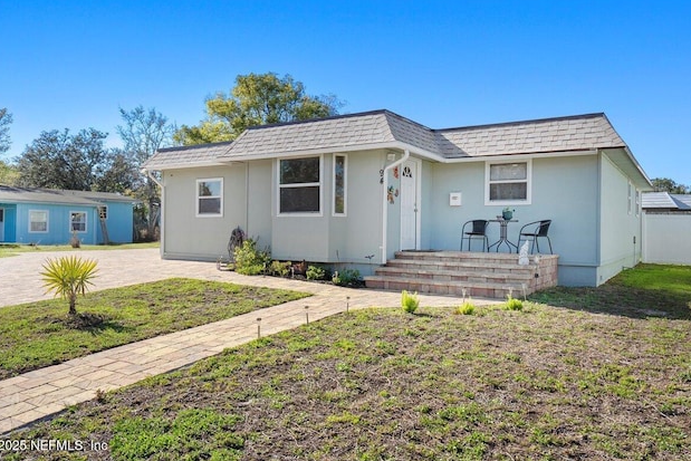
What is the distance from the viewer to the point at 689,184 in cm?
4515

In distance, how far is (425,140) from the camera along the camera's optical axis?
1041cm

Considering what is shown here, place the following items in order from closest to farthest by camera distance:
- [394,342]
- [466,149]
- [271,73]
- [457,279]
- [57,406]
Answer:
[57,406]
[394,342]
[457,279]
[466,149]
[271,73]

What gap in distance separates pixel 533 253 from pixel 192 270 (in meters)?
7.87

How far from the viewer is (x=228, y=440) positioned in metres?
2.81

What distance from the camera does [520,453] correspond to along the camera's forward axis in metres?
2.64

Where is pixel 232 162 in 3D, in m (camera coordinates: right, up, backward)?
(-2.95, 1.78, -11.79)

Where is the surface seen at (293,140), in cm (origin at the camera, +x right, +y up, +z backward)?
(-121, 208, -1039)

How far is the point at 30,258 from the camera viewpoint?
14596 mm

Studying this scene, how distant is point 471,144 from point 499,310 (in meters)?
5.25

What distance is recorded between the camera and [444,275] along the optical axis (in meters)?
8.71

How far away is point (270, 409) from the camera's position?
3.27 meters

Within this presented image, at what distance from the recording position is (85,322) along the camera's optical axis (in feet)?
18.8

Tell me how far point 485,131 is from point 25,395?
9.84 meters

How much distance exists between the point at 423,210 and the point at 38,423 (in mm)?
8858

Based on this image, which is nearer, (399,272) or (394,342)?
(394,342)

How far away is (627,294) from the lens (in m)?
8.66

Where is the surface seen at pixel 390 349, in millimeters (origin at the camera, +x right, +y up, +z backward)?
(445, -1191, -4518)

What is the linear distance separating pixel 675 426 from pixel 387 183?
7020mm

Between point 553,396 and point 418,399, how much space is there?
40.1 inches

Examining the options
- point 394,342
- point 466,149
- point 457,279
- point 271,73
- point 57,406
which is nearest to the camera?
point 57,406

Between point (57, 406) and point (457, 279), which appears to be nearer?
point (57, 406)

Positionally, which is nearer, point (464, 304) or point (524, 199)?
point (464, 304)
